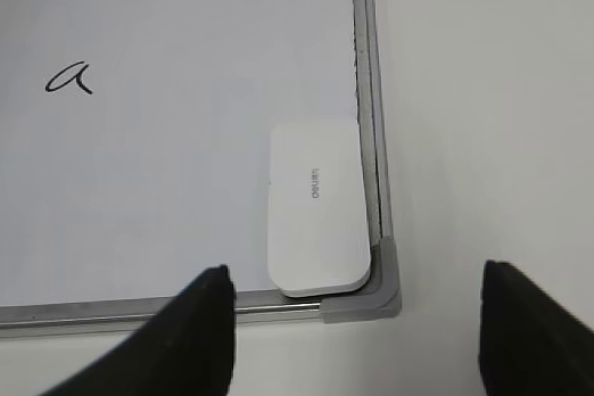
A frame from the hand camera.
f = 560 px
**Question:** Operator check: the eraser at pixel x=318, y=211 left or right of TCP?
**Answer:** Left

**Question:** how much further does the gripper need to advance to be level with the eraser at pixel x=318, y=211
Round it.
**Answer:** Approximately 8 inches

